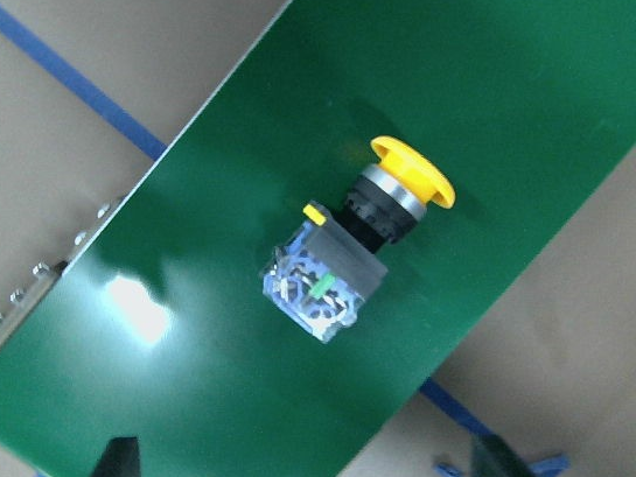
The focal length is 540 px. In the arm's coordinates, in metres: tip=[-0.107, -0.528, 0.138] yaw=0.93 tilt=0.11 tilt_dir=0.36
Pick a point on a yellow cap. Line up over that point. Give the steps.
Yellow cap: at (400, 161)
Spot straight below the gripper: (278, 354)
Gap right in the image ~ 0.045 m
Gap up in the image ~ 0.081 m
Image right, in the arm's axes = (cos(yaw), sin(yaw)) = (cos(0.93), sin(0.93)) = (0.598, 0.802)
Image up, in the arm's axes = (-sin(yaw), cos(yaw)) = (-0.802, 0.598)
Move = gap right * image right + gap up * image up = 0.045 * (0.598, 0.802) + 0.081 * (-0.802, 0.598) = (-0.038, 0.085) m
New position = tip + move = (-0.107, -0.528) + (-0.038, 0.085) = (-0.145, -0.443) m
Length of the move = sqrt((-0.038)**2 + 0.085**2) = 0.093 m
Lined up already (within 0.02 m)? 0.093 >= 0.02, so no
